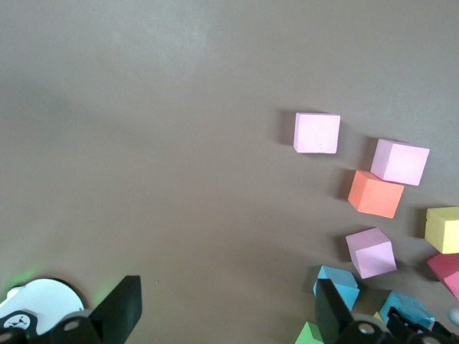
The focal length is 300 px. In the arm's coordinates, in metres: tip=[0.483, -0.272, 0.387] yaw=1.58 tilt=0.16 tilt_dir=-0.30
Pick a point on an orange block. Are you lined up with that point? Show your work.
Orange block: at (373, 195)
Where the gripper would land: (252, 164)
Gap right in the image ≈ 0.204 m
Gap up in the image ≈ -0.045 m
Image right, in the arm's axes = (cos(yaw), sin(yaw)) = (cos(1.58), sin(1.58)) = (-0.009, 1.000)
Image up, in the arm's axes = (-sin(yaw), cos(yaw)) = (-1.000, -0.009)
Move = gap right × image right + gap up × image up = 0.204 × (-0.009, 1.000) + (-0.045) × (-1.000, -0.009) = (0.043, 0.204) m
Goal = tip + move = (0.483, -0.272) + (0.043, 0.204) = (0.526, -0.068) m
Length of the move = √(0.043² + 0.204²) = 0.208 m
Lined up (within 0.02 m)? 0.208 ≥ 0.02, so no
